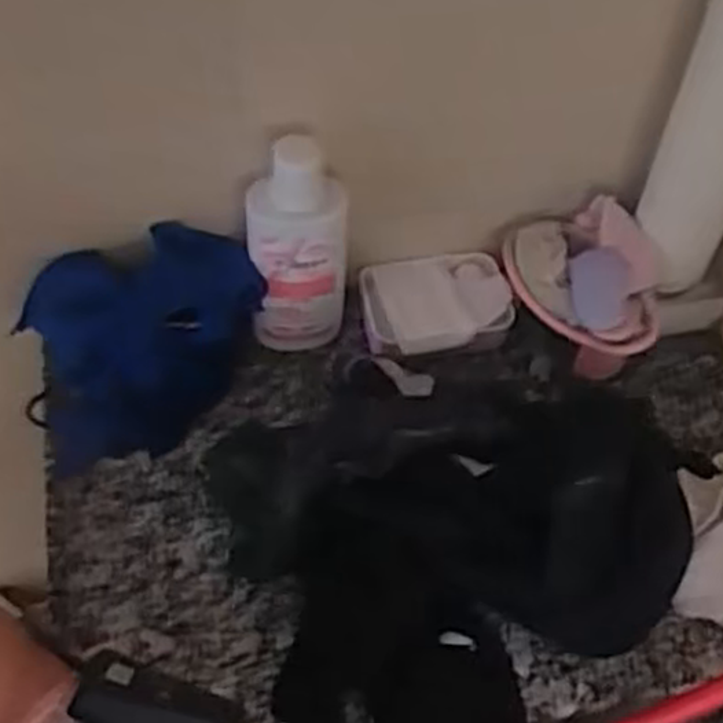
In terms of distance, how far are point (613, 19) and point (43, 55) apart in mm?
410

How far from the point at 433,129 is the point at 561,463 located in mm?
296

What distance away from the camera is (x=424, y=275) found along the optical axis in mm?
908

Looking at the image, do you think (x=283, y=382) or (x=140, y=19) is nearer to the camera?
(x=140, y=19)

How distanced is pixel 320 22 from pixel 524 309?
12.89 inches

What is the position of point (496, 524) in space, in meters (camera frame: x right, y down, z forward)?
(0.095, 0.114, 0.718)

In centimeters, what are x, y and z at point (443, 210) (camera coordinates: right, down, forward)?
(7.2, -13.2, 89.3)

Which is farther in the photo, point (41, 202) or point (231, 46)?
point (41, 202)

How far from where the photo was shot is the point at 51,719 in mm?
454

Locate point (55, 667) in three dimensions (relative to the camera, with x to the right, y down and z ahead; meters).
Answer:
(-0.134, 0.134, 0.452)

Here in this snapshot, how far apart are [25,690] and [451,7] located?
53.2cm

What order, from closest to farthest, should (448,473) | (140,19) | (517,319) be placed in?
(140,19) → (448,473) → (517,319)

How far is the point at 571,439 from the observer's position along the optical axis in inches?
28.97

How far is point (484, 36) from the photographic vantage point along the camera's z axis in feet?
2.500

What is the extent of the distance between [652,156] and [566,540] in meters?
0.354

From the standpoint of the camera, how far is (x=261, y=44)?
2.281 feet

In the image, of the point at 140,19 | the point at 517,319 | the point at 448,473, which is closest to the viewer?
the point at 140,19

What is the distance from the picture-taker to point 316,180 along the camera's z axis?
753 mm

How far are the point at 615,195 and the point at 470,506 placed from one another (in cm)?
33.0

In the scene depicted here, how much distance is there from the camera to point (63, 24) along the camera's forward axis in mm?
656

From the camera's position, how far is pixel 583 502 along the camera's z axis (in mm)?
714

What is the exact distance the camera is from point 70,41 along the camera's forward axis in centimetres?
66.6

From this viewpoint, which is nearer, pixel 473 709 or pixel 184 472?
pixel 473 709
